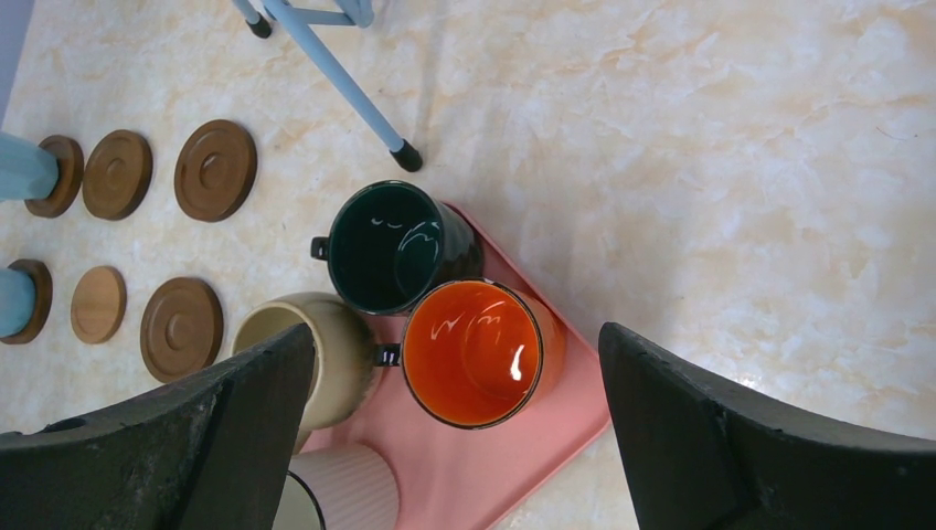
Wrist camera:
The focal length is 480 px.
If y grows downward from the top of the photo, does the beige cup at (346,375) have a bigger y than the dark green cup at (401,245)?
yes
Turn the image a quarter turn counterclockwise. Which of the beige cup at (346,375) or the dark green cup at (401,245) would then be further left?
the dark green cup
